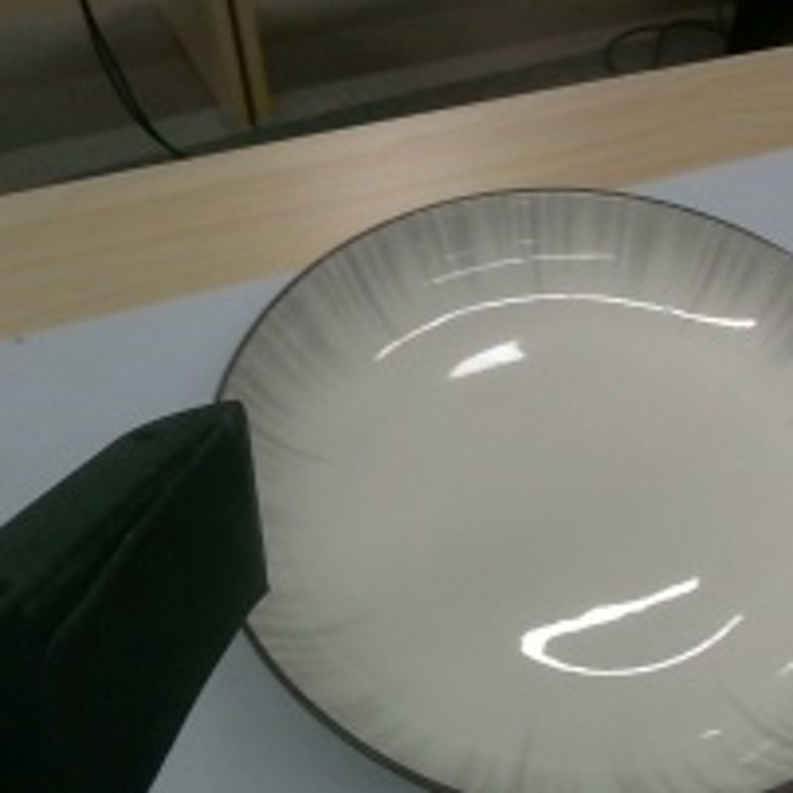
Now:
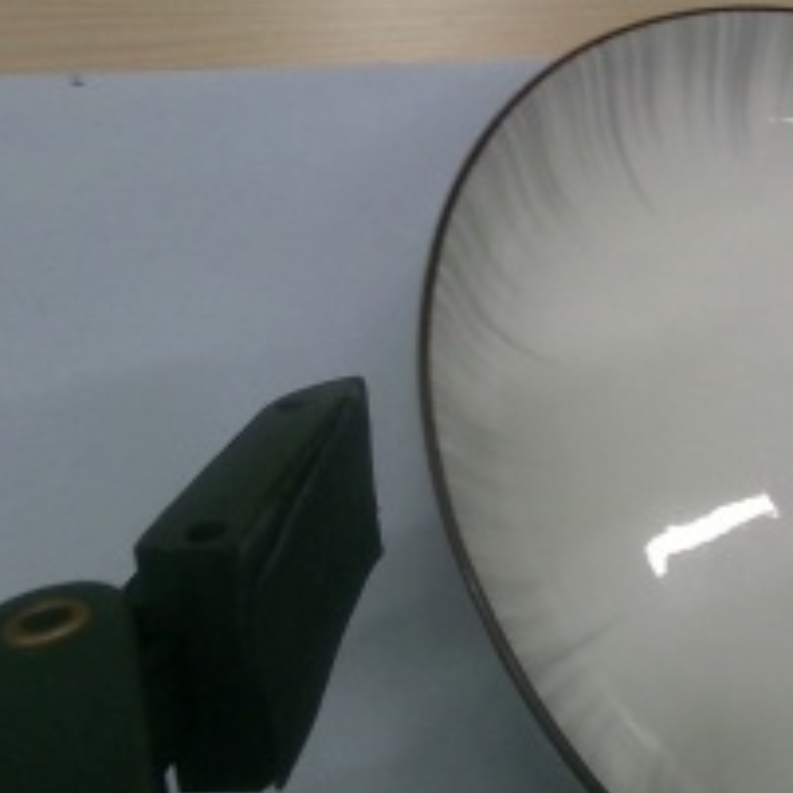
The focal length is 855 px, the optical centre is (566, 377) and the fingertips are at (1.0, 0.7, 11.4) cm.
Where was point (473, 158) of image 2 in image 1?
[245, 342]
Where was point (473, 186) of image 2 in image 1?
[247, 358]
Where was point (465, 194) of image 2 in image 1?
[240, 364]
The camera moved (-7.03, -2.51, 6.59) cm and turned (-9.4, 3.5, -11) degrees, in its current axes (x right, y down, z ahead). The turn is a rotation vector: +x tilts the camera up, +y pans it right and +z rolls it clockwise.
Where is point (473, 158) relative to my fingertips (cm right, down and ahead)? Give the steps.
Match in image 1: (245, 342)
Lens distortion: small
With the camera's turn undone = (245, 342) rotated by (9.4, -3.5, 11) degrees = (202, 128)
Parallax in x = 202 - 473 = -271 px
Pixels from centre = 202 - 566 = -364 px
Depth = (focal length × move right - pixels from centre × move ahead) / parallax = (855 × (-7.03) - (-364) × 6.59) / (-271) = (-6010.65 - (-2398.76)) / (-271) = -3611.89 / (-271) = 13.3 cm
Right of the camera = (x - centre x) × depth / focal length = (473 - 566) × 13.3 / 855 = -1.4 cm
Down from the camera = (y - centre y) × depth / focal length = (158 - 377) × 13.3 / 855 = -3.4 cm
From the fingertips = (right, down, depth) - fingertips = (-1.4, -3.4, 13.3) - (1.0, 0.7, 11.4) = (-2.4, -4.1, 1.9) cm
Between the fingers? no
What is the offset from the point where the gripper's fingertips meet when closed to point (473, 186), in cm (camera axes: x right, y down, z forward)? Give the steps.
Match in image 1: (247, 358)
Lens distortion: small
With the camera's turn undone = (247, 358) rotated by (9.4, -3.5, 11) degrees = (202, 145)
Parallax in x = 202 - 473 = -271 px
Pixels from centre = 202 - 566 = -364 px
Depth = (focal length × move right - pixels from centre × move ahead) / parallax = (855 × (-7.03) - (-364) × 6.59) / (-271) = (-6010.65 - (-2398.76)) / (-271) = -3611.89 / (-271) = 13.3 cm
Right of the camera = (x - centre x) × depth / focal length = (473 - 566) × 13.3 / 855 = -1.4 cm
Down from the camera = (y - centre y) × depth / focal length = (186 - 377) × 13.3 / 855 = -3.0 cm
From the fingertips = (right, down, depth) - fingertips = (-1.4, -3.0, 13.3) - (1.0, 0.7, 11.4) = (-2.4, -3.7, 1.9) cm
Between the fingers? no
